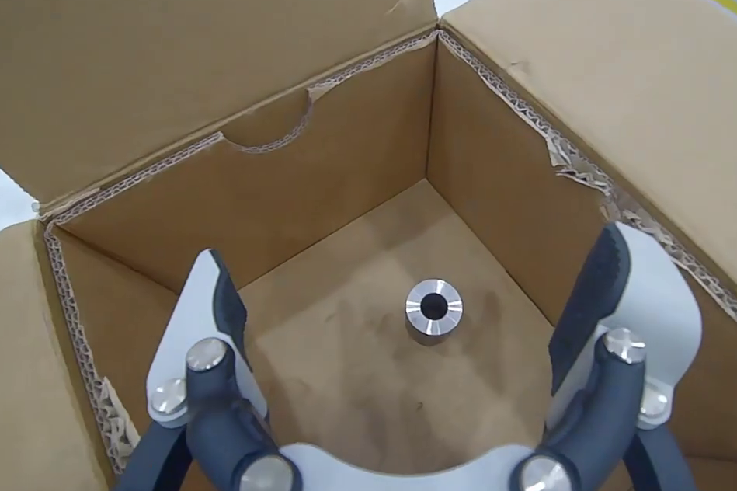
Q: If the metal cylinder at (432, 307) stays put, which way does the cardboard box at (195, 40) go to reach it, right or left?
A: right
Q: Is the metal cylinder too wide to fit between gripper fingers that open to 8 cm? True or false?
A: false
Q: Considering only the vertical axis of the image, is the metal cylinder down or up from the cardboard box at (195, 40)?
A: down
Q: Depth relative to the camera, the cardboard box at (195, 40) vs the metal cylinder: closer or farther?
A: closer
